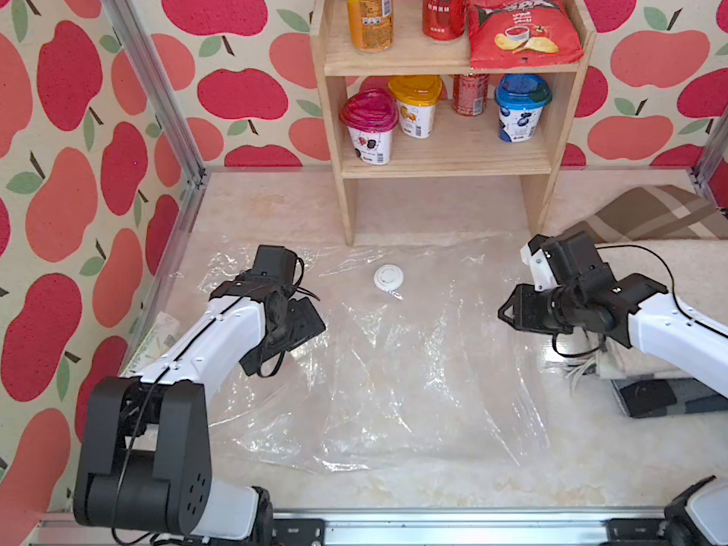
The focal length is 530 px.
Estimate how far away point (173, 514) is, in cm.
43.1
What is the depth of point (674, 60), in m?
1.062
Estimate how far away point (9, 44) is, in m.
0.707
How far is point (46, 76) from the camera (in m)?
0.768
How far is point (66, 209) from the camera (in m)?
0.910
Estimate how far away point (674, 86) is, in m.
1.111
